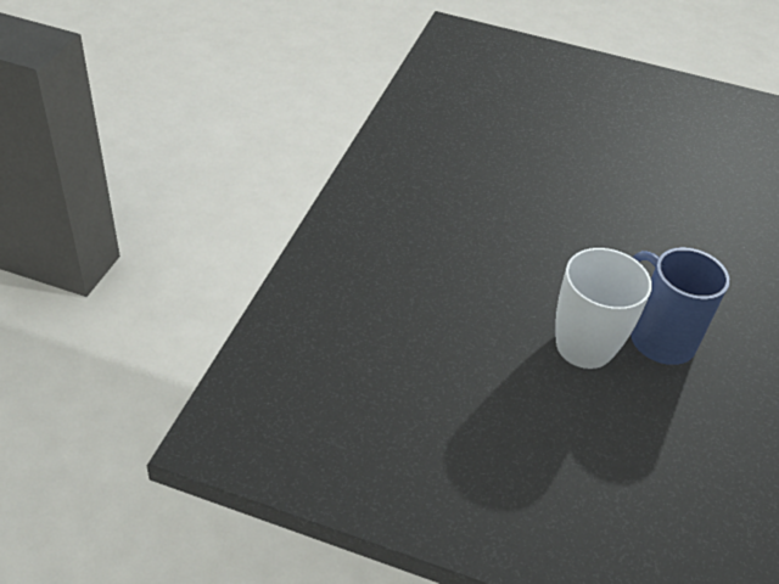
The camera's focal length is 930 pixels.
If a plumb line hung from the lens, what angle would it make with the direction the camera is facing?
44 degrees
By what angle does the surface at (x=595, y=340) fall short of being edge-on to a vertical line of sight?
5 degrees
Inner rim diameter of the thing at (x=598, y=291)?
9 centimetres
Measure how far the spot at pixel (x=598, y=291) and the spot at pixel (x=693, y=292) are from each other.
11 centimetres
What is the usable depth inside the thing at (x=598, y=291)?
11 centimetres
